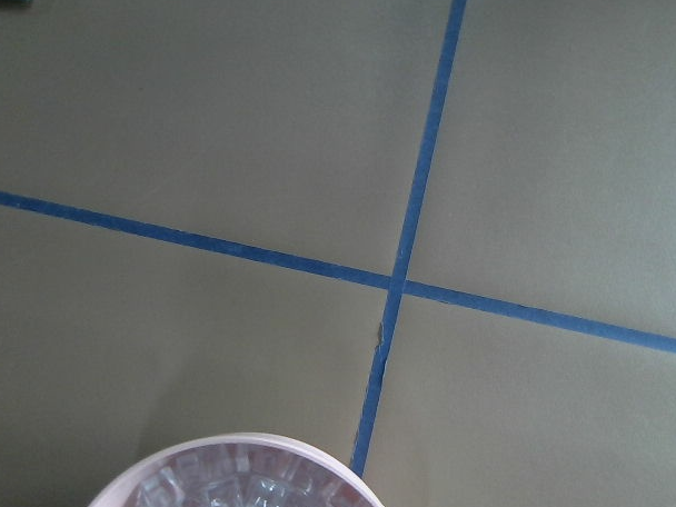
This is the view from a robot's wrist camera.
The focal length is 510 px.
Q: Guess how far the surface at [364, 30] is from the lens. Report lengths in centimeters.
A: 38.5
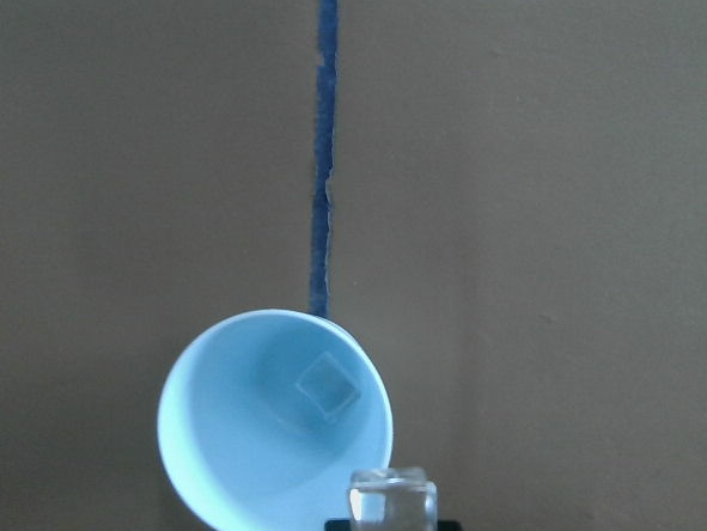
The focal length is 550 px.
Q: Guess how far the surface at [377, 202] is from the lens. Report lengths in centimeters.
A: 26.2
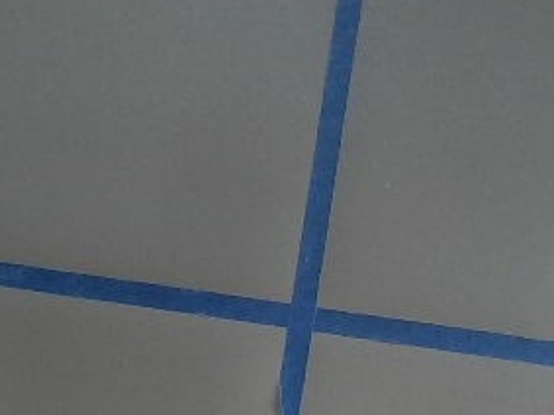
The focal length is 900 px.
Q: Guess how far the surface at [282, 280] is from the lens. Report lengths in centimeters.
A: 36.7
